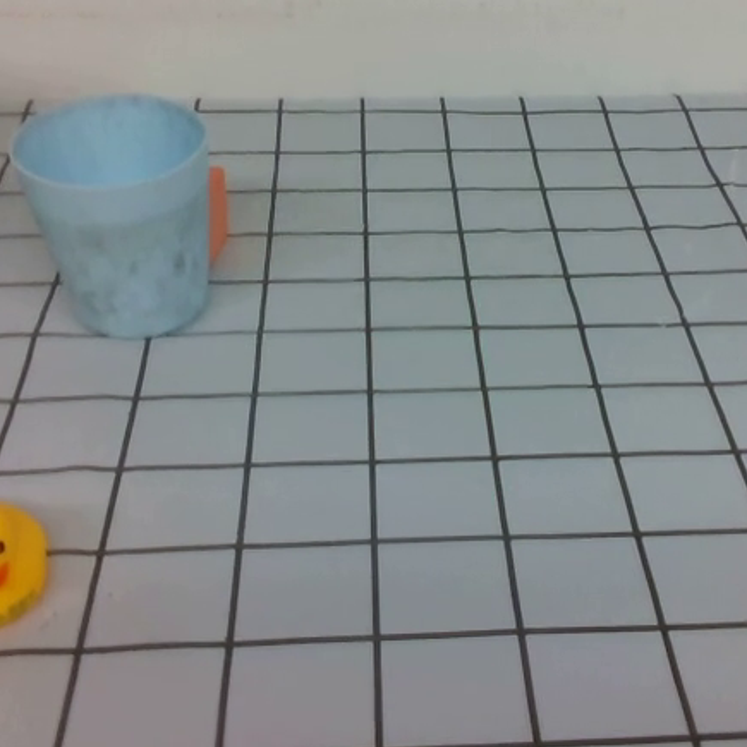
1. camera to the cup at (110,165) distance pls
Roughly 453 mm.
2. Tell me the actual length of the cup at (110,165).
I'd guess 102 mm.
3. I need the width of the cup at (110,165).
Close to 65 mm.
